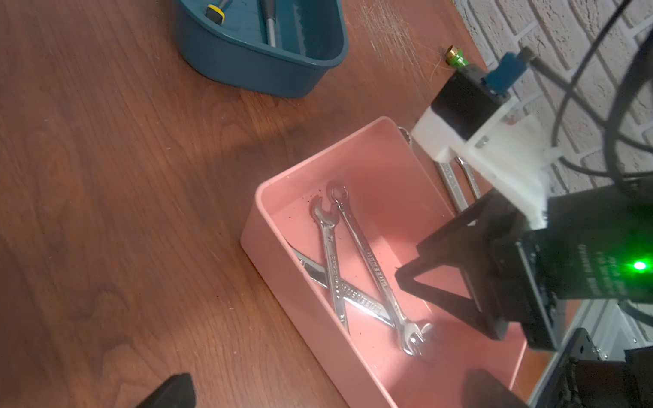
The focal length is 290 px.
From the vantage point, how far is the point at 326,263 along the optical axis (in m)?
0.272

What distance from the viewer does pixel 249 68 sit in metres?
0.267

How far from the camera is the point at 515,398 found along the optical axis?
0.074m

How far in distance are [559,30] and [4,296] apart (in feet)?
2.772

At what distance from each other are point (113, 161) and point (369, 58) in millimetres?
337

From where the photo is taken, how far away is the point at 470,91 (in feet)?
0.511

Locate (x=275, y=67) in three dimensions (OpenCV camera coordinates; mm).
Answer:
(-46, -117, 269)

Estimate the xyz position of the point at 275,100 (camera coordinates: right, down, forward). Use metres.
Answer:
(-0.054, -0.102, 0.308)

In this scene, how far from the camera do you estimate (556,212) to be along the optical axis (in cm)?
16.6

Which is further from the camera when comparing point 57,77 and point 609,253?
point 57,77

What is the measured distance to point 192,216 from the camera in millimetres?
231

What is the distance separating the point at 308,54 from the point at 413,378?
34.7 centimetres

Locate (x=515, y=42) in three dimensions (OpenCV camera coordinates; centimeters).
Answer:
(41.1, -32.8, 62.6)

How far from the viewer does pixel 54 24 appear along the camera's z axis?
0.757 feet

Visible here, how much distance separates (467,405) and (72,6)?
0.360 meters

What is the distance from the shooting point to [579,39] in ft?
1.799

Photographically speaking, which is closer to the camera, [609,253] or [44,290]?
[609,253]

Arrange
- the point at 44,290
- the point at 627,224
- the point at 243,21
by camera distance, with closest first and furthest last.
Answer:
1. the point at 627,224
2. the point at 44,290
3. the point at 243,21

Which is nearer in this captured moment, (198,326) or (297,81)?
(198,326)

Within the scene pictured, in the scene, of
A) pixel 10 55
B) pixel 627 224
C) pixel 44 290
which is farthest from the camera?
pixel 10 55

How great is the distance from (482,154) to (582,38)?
618 millimetres

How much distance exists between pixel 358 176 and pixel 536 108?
1.837 feet

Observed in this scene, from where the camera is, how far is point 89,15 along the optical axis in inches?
9.65
